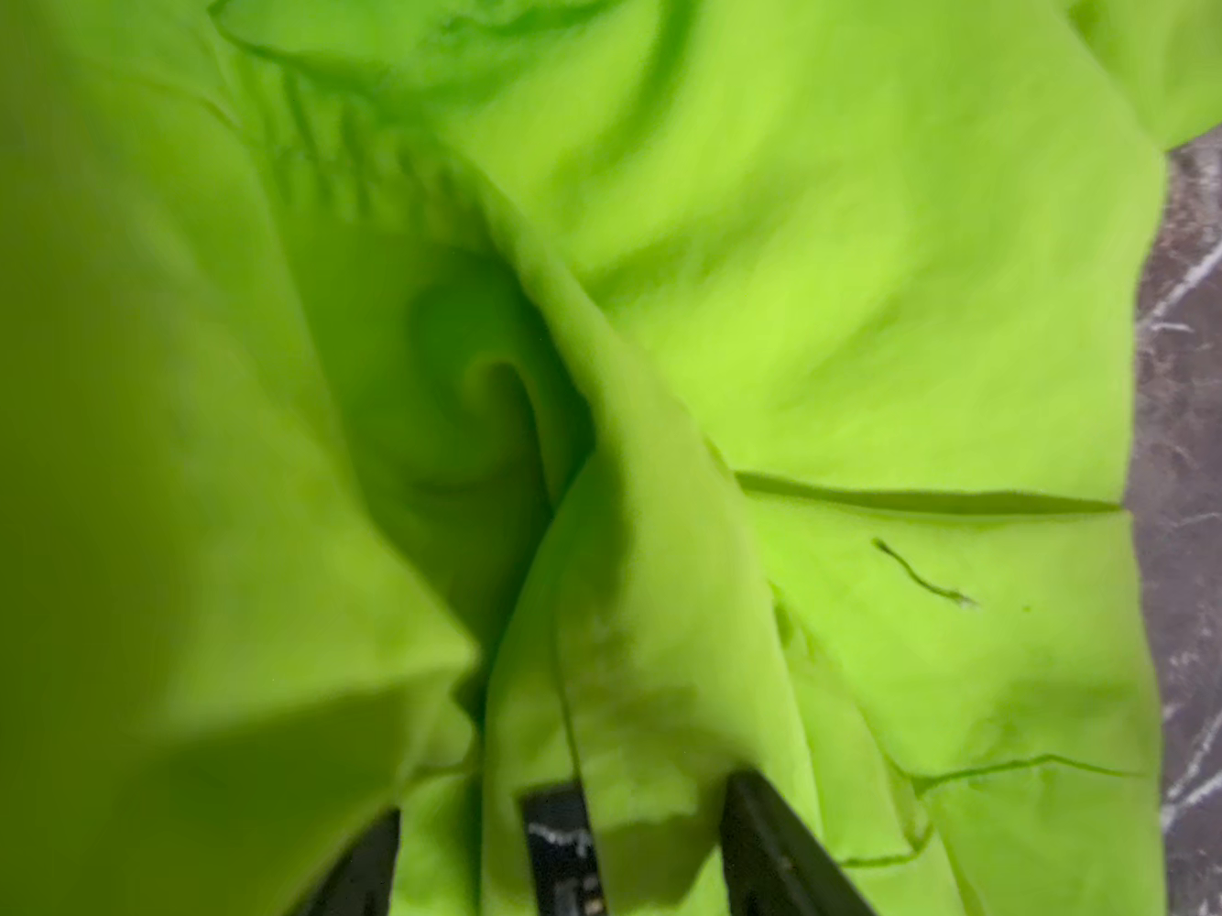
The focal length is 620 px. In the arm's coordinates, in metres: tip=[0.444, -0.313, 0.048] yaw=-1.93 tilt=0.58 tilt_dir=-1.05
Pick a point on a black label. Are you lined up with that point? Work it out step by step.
Black label: at (562, 891)
Where the gripper would land: (565, 805)
Offset right in the picture ≈ -0.002 m
Offset up in the picture ≈ -0.009 m
Picture right, in the arm's axes = (cos(yaw), sin(yaw)) = (cos(-1.93), sin(-1.93)) = (-0.352, -0.936)
Picture up, in the arm's axes = (-sin(yaw), cos(yaw)) = (0.936, -0.352)
Move = offset right × picture right + offset up × picture up = -0.002 × (-0.352, -0.936) + (-0.009) × (0.936, -0.352) = (-0.008, 0.005) m
New position = tip + move = (0.444, -0.313) + (-0.008, 0.005) = (0.436, -0.308) m
Distance to move = √((-0.008)² + 0.005²) = 0.009 m
Lined up (within 0.02 m)? 0.009 < 0.02, so yes
